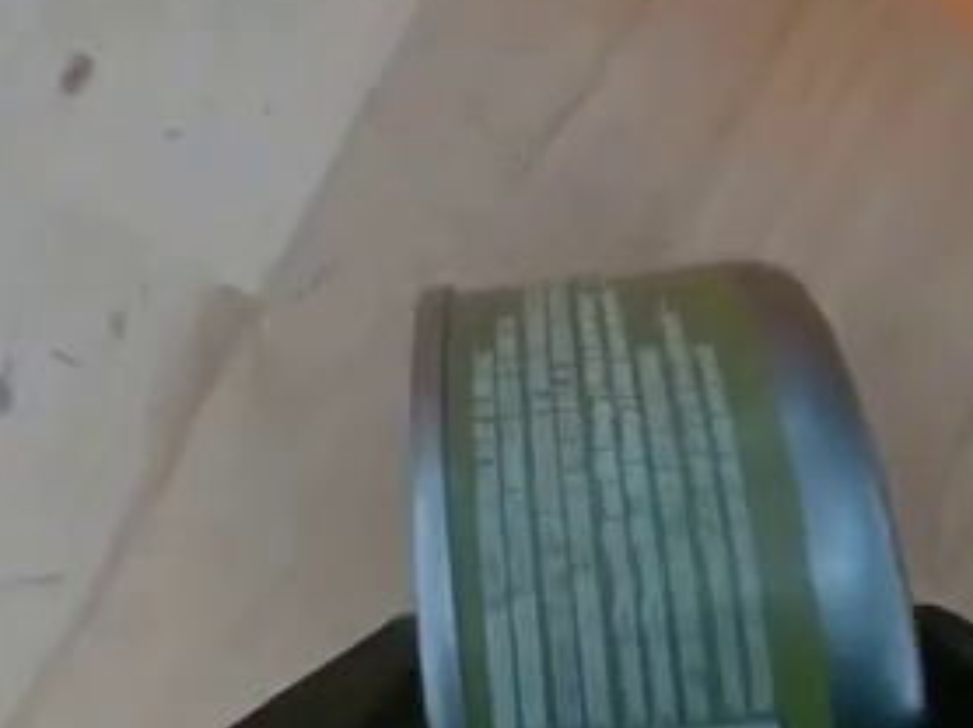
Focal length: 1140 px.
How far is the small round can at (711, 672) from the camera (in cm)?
8.5
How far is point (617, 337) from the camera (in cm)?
9.6
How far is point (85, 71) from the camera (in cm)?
15.5
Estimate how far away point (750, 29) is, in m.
0.153
